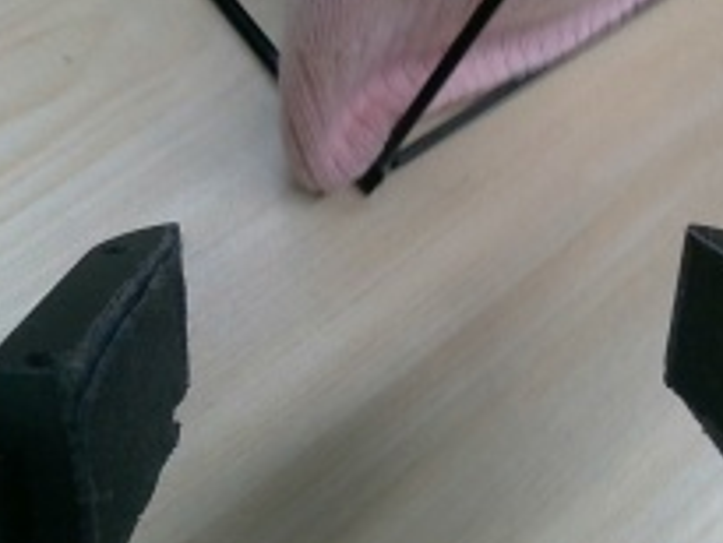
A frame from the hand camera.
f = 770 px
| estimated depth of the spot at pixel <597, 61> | 18.4 centimeters |
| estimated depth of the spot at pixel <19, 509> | 7.2 centimeters |
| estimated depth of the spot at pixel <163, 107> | 17.1 centimeters |
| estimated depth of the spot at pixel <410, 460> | 15.1 centimeters |
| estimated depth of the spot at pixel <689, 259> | 9.7 centimeters |
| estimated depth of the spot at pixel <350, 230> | 16.5 centimeters |
